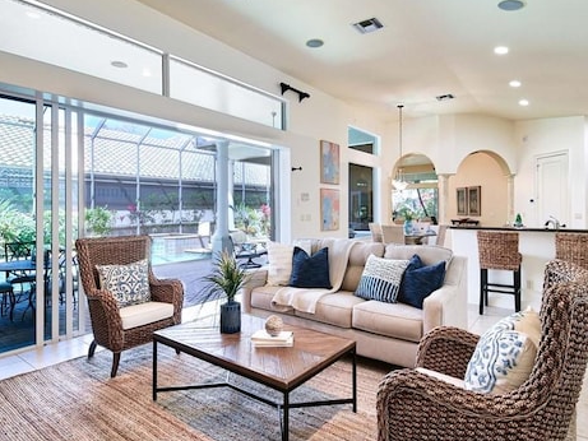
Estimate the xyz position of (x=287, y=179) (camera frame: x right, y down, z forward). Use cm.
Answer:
(-10, -67, 616)

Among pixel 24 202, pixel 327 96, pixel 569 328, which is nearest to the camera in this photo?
pixel 569 328

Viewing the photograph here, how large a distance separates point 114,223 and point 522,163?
28.0 feet

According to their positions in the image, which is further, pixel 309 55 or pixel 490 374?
pixel 309 55

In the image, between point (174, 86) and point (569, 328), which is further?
point (174, 86)

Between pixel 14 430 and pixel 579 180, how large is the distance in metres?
9.22

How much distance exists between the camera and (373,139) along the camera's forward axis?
8.98 metres

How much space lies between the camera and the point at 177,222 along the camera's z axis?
5108 millimetres

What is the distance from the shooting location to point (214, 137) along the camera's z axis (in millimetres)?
5136

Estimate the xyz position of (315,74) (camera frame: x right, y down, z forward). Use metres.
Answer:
(0.34, -2.27, 5.92)

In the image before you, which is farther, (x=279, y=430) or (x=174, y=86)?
(x=174, y=86)

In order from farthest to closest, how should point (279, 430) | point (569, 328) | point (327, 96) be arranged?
point (327, 96), point (279, 430), point (569, 328)

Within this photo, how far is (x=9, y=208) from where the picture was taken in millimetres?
3630

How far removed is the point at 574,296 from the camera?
54.4 inches

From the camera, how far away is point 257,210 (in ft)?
20.0

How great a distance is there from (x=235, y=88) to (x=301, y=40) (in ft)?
3.78

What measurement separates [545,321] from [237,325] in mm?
1979

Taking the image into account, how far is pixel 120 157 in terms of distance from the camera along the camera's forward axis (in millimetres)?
4461

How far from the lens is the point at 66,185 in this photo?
394cm

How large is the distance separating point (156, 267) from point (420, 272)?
10.8 feet

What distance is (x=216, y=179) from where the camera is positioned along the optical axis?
5.55 metres

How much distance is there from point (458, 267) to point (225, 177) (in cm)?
344

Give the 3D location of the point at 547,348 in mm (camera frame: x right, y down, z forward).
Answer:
(918, 461, 1403)
